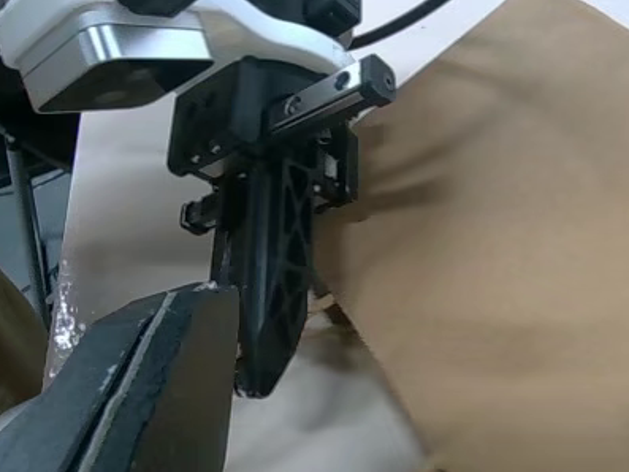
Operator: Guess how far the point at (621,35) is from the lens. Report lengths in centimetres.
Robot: 18.6
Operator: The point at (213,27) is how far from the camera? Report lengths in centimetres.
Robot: 18.6
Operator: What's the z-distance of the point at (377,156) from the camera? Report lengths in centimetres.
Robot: 22.9
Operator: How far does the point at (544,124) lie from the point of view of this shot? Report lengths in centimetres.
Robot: 19.4
